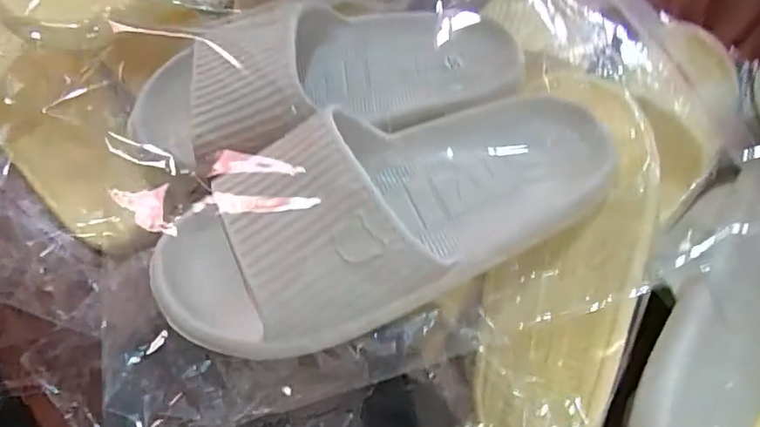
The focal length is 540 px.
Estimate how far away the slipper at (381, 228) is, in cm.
28.0
